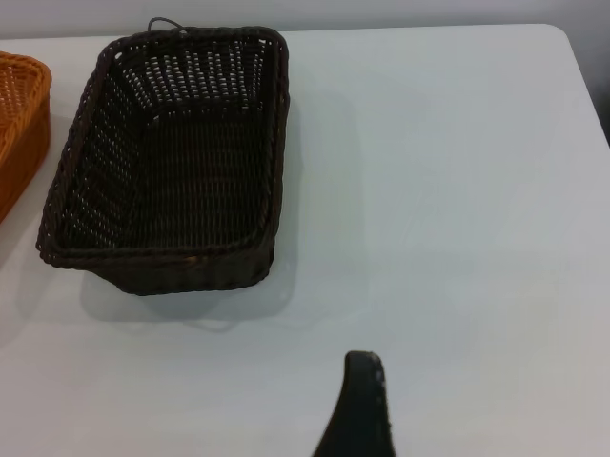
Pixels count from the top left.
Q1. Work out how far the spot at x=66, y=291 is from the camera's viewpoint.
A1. ~53.8 centimetres

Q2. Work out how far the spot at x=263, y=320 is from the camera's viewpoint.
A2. ~51.1 centimetres

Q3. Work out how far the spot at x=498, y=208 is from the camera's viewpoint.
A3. ~56.5 centimetres

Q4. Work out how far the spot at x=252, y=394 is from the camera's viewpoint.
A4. ~47.4 centimetres

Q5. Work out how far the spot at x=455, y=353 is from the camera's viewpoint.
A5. ~48.5 centimetres

